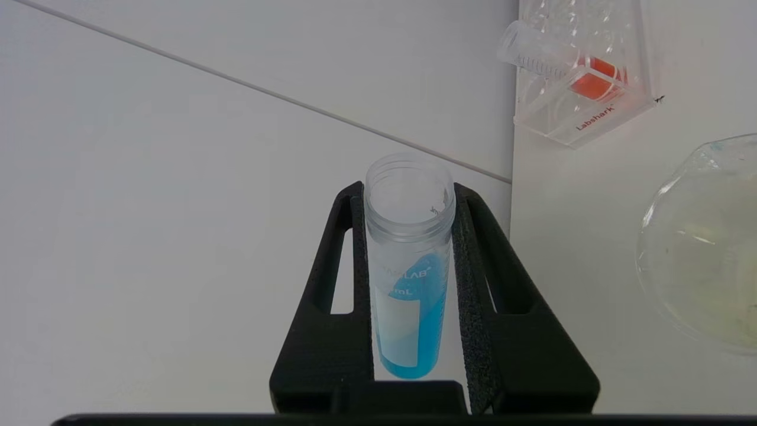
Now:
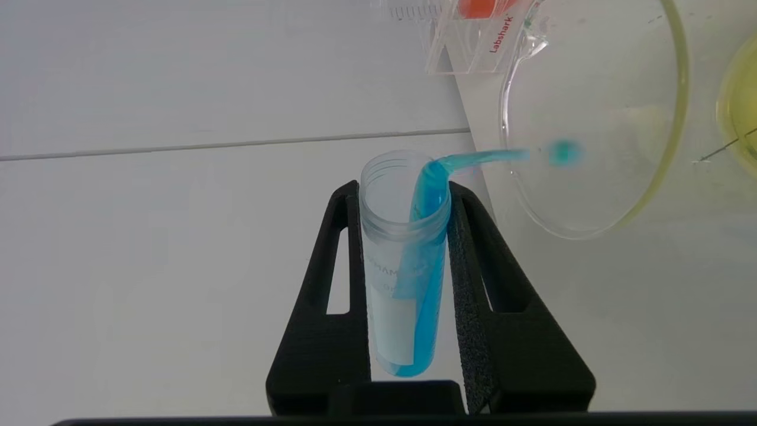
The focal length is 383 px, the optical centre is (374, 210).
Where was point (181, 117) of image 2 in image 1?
[254, 55]
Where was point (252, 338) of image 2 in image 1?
[253, 299]
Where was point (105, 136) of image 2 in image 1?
[172, 41]
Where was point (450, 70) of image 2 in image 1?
[534, 127]
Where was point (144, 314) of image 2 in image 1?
[154, 235]
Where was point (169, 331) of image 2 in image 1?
[174, 261]
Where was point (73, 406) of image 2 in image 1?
[48, 301]
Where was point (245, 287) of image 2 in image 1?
[262, 247]
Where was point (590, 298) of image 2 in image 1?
hidden
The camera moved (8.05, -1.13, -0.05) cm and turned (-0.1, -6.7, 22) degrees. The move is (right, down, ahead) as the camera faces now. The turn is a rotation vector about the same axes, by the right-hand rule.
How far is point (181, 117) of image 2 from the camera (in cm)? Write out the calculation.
Match in image 1: (254, 55)
Lens distortion: small
Without the rotation = (254, 55) rotated by (0.1, 6.7, -22) degrees = (254, 106)
Parallax in x = 254 - 181 = 73 px
Pixels from centre = 254 - 374 = -120 px
Depth = (focal length * move right - pixels from centre * move ahead) / parallax = (383 * 8.05 - (-120) * (-0.05)) / 73 = (3083.15 - 6) / 73 = 3077.15 / 73 = 42.2 cm
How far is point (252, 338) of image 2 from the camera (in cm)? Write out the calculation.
Match in image 1: (253, 299)
Lens distortion: small
Without the rotation = (253, 299) rotated by (0.1, 6.7, -22) degrees = (340, 326)
Parallax in x = 340 - 252 = 88 px
Pixels from centre = 340 - 374 = -34 px
Depth = (focal length * move right - pixels from centre * move ahead) / parallax = (383 * 8.05 - (-34) * (-0.05)) / 88 = (3083.15 - 1.7) / 88 = 3081.45 / 88 = 35.0 cm
